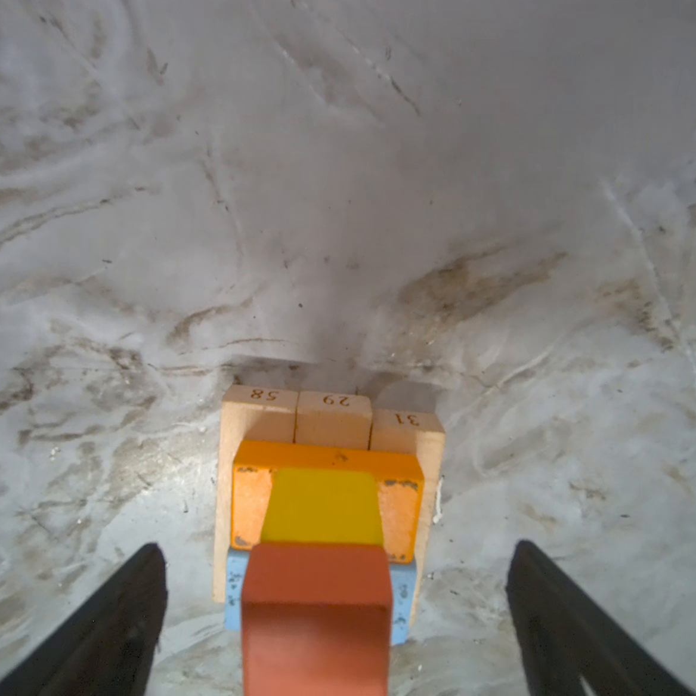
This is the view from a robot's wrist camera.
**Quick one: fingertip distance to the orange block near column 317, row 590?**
The fingertips are 1.7cm from the orange block near column 317, row 590.

